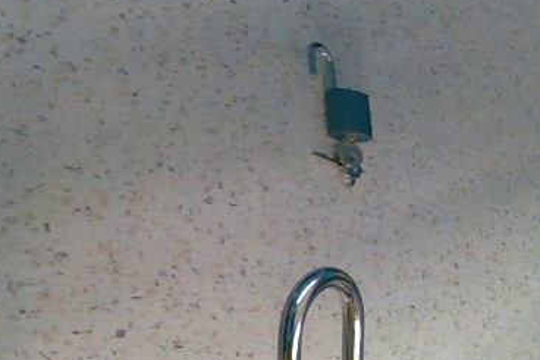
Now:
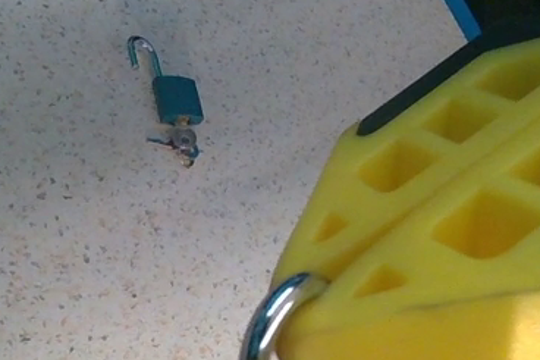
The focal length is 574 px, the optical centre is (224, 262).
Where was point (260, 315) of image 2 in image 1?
moved
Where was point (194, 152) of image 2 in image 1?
[357, 171]
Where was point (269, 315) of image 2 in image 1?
moved
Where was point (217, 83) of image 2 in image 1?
[387, 99]
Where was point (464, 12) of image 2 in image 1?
out of view
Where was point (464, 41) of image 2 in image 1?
out of view
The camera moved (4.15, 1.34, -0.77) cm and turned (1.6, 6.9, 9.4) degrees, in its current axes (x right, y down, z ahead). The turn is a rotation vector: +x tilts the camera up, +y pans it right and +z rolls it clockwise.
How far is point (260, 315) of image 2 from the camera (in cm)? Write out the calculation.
Same point in image 1: it moved, so can't triangulate
Estimated depth: about 7.5 cm
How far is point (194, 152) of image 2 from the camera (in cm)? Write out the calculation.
Same point in image 1: (357, 171)
Lens distortion: small
With the camera's turn undone = (357, 171) rotated by (-1.6, -6.9, -9.4) degrees = (271, 174)
Disparity in x = 271 - 194 = 77 px
Pixels from centre = 271 - 224 = 47 px
Depth = (focal length * move right - pixels from centre * move ahead) / disparity = (574 * 4.15 - 47 * (-0.77)) / 77 = (2382.1 - (-36.19)) / 77 = 2418.29 / 77 = 31.4 cm
